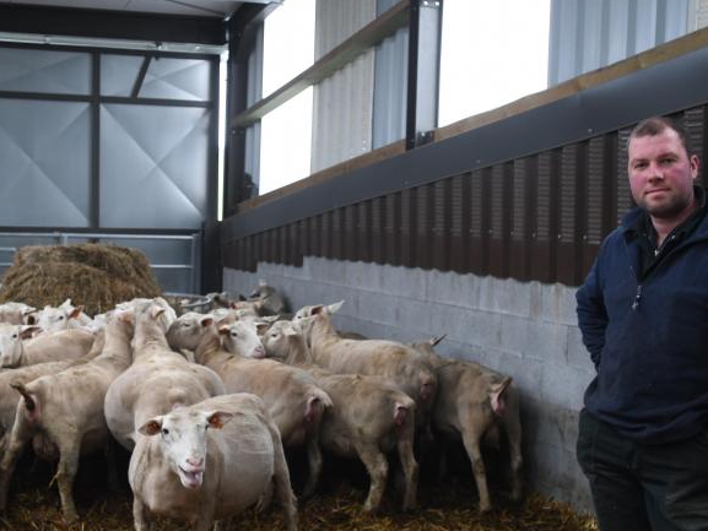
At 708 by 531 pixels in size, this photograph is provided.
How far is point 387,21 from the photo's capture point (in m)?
11.6

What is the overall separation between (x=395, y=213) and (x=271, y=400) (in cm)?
417

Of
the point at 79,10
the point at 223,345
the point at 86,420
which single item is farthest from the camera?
the point at 79,10

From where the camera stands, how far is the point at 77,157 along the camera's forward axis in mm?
19015

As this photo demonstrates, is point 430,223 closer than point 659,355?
No

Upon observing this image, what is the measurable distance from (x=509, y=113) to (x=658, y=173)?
531cm

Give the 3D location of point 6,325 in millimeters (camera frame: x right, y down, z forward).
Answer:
(-2976, 515, 8360)

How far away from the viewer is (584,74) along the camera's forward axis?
25.4ft

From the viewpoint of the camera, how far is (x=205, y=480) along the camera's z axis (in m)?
5.11

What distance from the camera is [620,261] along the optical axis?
381 centimetres

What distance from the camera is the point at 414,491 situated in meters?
7.01

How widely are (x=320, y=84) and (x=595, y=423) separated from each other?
1142 cm

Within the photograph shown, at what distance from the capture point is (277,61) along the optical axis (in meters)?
17.0

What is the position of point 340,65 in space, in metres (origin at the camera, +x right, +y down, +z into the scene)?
(-0.19, -2.76, 13.72)

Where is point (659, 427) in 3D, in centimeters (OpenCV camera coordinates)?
(106, 56, 351)

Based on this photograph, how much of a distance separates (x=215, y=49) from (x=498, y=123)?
1170 centimetres

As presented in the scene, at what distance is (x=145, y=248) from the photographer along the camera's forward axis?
19.4 metres

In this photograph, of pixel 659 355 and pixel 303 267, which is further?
pixel 303 267

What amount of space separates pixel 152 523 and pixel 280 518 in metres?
0.88

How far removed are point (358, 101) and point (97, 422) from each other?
7160 mm

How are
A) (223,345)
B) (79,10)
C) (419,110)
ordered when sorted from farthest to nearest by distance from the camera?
(79,10) → (419,110) → (223,345)

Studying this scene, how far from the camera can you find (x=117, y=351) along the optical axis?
820 cm

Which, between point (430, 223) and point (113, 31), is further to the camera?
point (113, 31)
